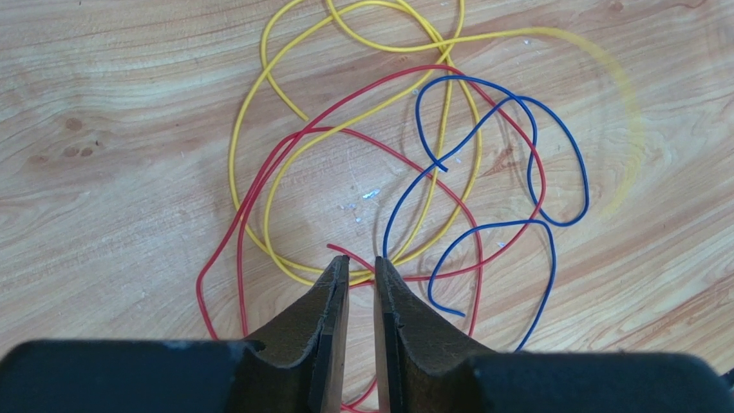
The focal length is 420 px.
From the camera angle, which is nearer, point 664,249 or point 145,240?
point 145,240

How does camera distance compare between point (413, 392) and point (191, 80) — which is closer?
point (413, 392)

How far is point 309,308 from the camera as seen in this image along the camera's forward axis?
9.6 centimetres

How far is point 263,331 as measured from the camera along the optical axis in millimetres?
84

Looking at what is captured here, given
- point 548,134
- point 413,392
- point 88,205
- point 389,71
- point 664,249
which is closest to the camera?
point 413,392

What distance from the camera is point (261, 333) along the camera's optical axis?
82 mm

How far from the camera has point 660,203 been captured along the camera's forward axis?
0.850 ft

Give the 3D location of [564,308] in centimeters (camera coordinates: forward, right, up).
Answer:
(24.3, 11.6, -6.0)

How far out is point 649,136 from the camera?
9.89 inches

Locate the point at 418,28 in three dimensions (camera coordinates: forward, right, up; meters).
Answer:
(0.201, 0.025, 0.085)

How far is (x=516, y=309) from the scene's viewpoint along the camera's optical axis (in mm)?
232

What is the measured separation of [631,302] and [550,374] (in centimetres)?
27.6

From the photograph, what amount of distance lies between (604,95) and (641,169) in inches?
2.09

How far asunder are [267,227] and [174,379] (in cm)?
15.6

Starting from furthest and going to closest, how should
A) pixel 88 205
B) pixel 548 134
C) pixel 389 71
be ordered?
pixel 548 134 > pixel 389 71 > pixel 88 205

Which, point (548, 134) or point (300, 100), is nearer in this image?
point (300, 100)

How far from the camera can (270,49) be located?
181 mm

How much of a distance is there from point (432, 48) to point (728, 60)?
20.6 centimetres

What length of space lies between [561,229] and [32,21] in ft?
0.86

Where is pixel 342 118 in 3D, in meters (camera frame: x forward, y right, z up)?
(0.193, -0.011, 0.040)

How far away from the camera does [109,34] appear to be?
162 millimetres

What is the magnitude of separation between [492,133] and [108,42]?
0.580 feet

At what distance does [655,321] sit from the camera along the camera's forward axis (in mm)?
267
